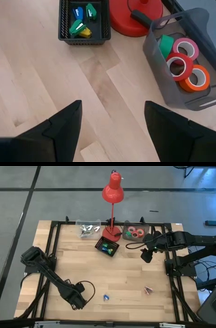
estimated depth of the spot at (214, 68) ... 15 inches.
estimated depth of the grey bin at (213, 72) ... 15 inches.
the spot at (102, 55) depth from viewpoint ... 15 inches.
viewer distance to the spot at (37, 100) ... 13 inches.
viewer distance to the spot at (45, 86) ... 14 inches.
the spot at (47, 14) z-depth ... 15 inches.
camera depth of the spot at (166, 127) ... 3 inches.
